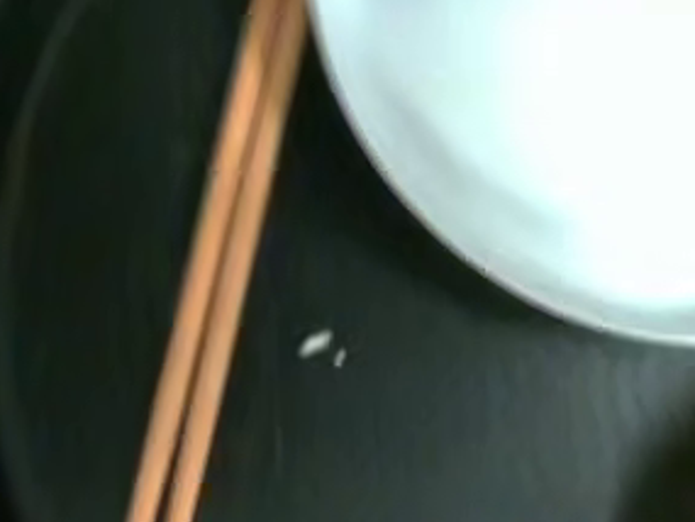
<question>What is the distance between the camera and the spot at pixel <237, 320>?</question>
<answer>19.2 cm</answer>
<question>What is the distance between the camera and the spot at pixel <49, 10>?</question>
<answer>19.4 cm</answer>
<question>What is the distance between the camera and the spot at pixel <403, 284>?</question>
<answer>19.6 cm</answer>
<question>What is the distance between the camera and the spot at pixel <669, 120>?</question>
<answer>20.0 cm</answer>
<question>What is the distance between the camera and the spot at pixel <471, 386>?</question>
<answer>19.5 cm</answer>
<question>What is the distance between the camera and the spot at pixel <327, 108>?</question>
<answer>19.8 cm</answer>
